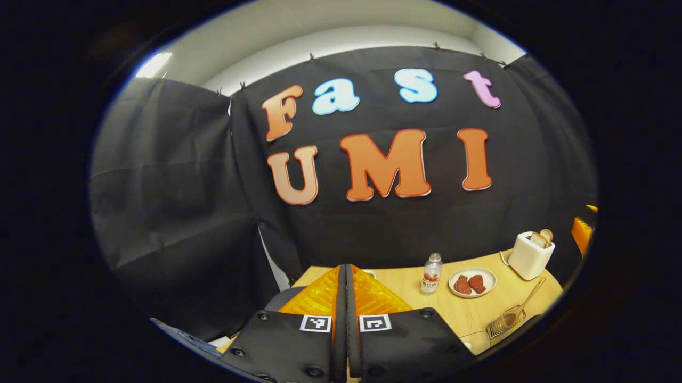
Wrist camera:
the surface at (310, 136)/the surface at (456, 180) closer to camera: surface at (456, 180)
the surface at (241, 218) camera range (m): 0.869
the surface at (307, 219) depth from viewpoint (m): 0.854
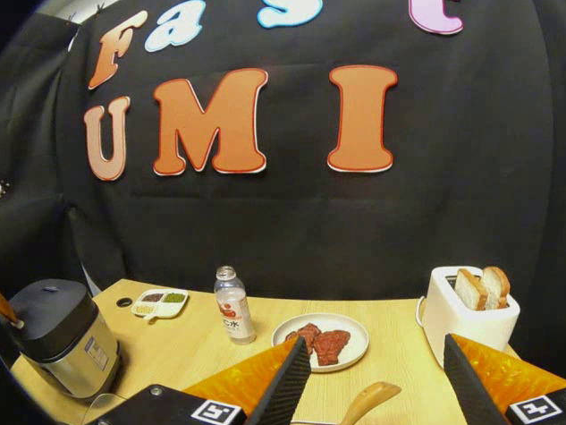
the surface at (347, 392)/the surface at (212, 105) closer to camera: surface at (347, 392)
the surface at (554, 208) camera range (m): 0.534
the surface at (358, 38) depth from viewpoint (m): 0.612
